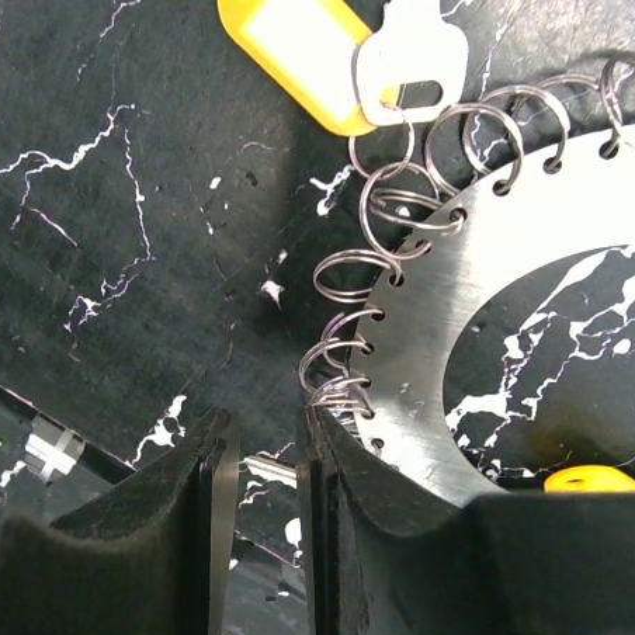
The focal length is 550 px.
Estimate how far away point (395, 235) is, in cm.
14.7
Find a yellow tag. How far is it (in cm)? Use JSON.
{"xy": [579, 478], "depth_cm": 16.5}
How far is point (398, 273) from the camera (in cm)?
14.9
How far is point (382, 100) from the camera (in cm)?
12.9
